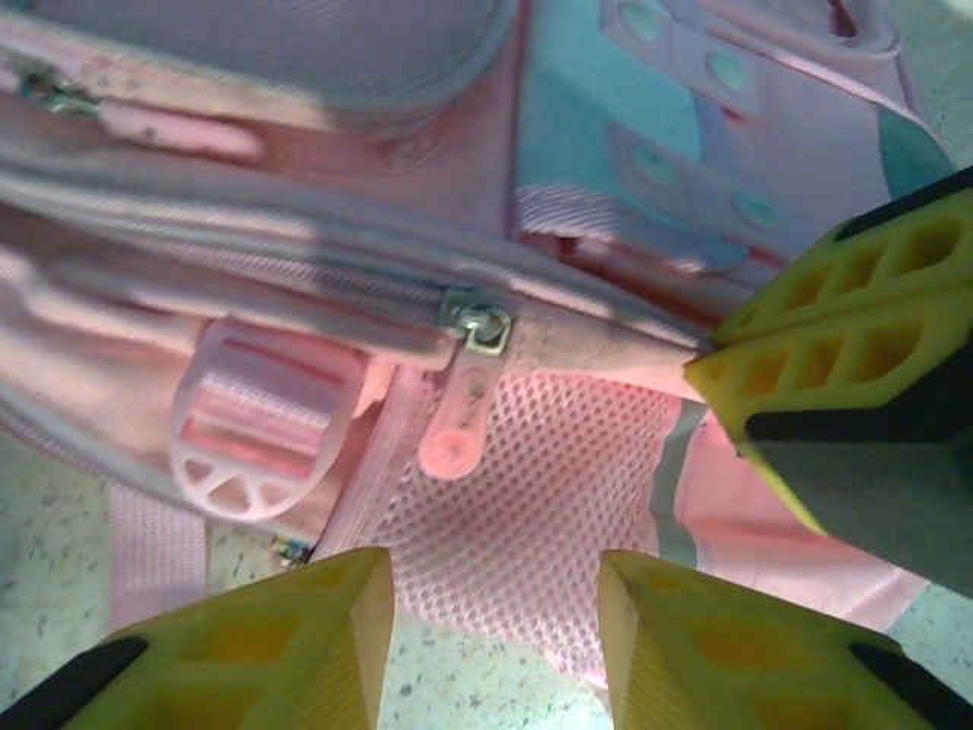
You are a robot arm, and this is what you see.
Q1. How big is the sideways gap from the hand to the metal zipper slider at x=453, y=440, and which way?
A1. 9 millimetres left

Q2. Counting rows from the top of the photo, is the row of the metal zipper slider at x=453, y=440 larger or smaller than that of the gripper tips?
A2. smaller

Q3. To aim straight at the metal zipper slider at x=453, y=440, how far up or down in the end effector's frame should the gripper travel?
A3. 4 millimetres up

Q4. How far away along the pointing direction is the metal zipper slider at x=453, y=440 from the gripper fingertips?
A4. approximately 34 millimetres

